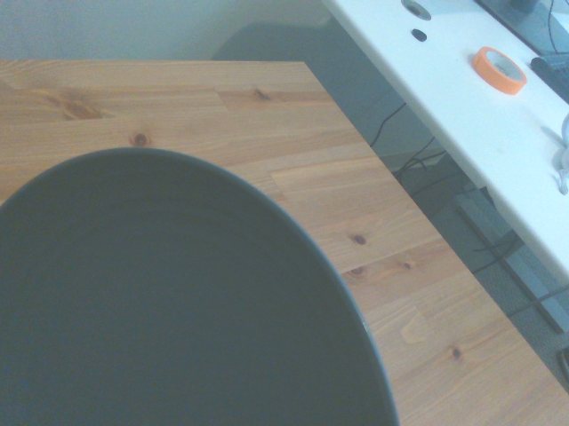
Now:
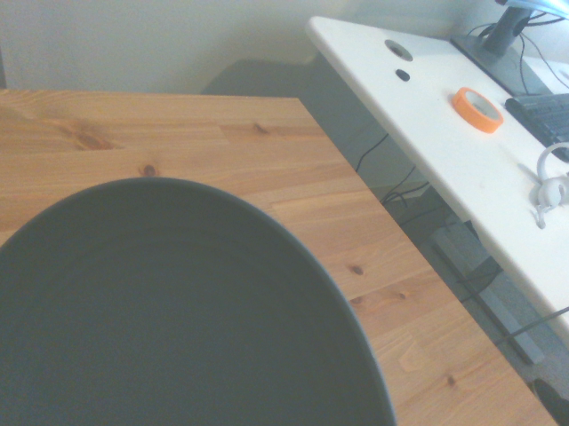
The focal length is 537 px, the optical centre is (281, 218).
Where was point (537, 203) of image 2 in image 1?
[560, 168]
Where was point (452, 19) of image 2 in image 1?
out of view
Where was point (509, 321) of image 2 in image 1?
[536, 286]
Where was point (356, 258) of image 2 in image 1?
[358, 227]
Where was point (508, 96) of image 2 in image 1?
[535, 55]
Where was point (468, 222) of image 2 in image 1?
[484, 188]
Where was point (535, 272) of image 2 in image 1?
[554, 240]
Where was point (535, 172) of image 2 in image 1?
[560, 135]
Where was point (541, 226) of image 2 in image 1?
[564, 192]
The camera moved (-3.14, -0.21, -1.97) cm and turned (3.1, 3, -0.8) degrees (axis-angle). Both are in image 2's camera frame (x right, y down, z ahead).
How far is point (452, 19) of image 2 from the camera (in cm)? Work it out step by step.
Match in image 1: out of view, so can't triangulate
Depth by eye ≈ 153.1 cm
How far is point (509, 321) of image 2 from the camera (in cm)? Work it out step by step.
Match in image 1: (536, 286)
Lens distortion: small
Without the rotation = (536, 286) rotated by (-3.1, -3, 0.8) degrees = (503, 317)
Parallax in x = 503 − 509 = -6 px, too small to triangulate
Depth by eye ≈ 245.6 cm
